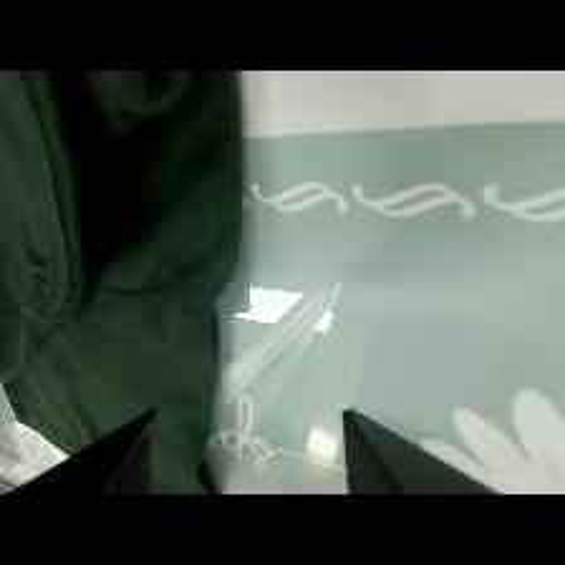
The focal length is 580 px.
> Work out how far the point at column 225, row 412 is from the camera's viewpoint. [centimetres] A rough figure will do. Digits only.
27
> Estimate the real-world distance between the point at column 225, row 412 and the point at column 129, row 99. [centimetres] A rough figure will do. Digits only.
14
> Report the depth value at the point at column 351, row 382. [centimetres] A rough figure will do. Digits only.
21
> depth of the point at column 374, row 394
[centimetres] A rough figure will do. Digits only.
20
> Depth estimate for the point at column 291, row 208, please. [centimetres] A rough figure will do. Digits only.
18
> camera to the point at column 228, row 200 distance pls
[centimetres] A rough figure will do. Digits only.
19
